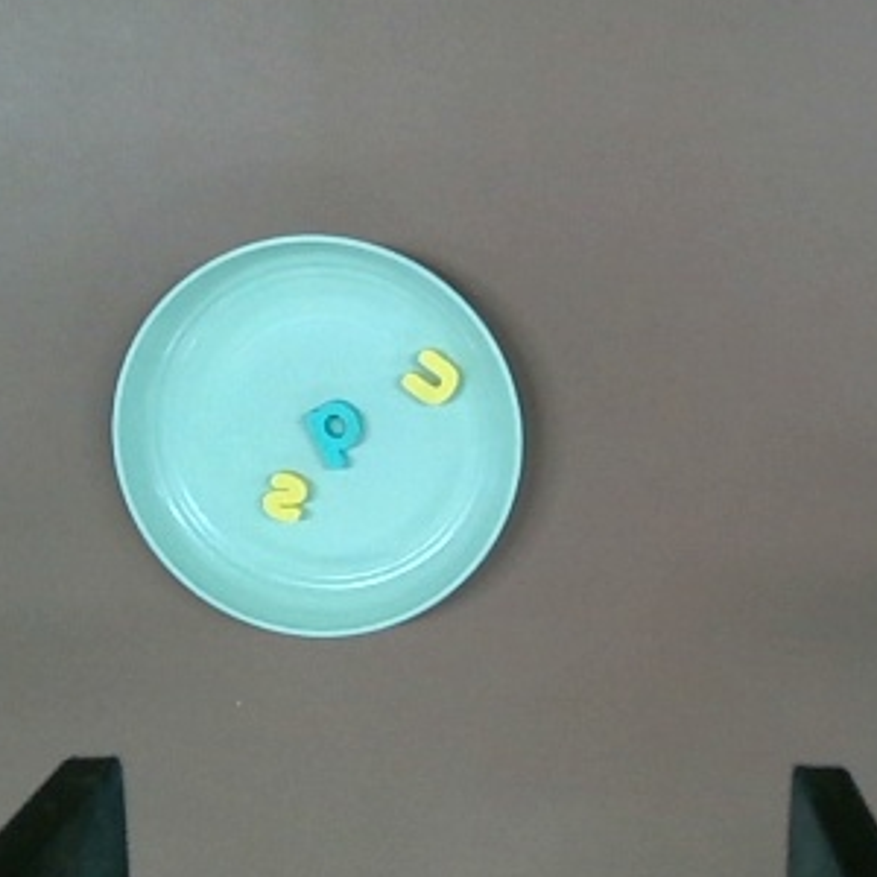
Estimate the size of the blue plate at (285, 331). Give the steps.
Actual size ≈ 19.8 cm
Edge pixels: (115, 437), (521, 437)
Size in pixels = 521 - 115 = 406 px
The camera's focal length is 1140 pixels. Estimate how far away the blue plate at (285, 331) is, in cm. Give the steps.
Depth = focal length · actual size / size in pixels = 1140 · 19.8 / 406 = 55.6 cm
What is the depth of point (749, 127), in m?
0.54
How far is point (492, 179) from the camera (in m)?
0.55
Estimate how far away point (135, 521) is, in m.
0.55
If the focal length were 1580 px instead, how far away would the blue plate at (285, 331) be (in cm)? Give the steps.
Depth = focal length · actual size / size in pixels = 1580 · 19.8 / 406 = 77.1 cm
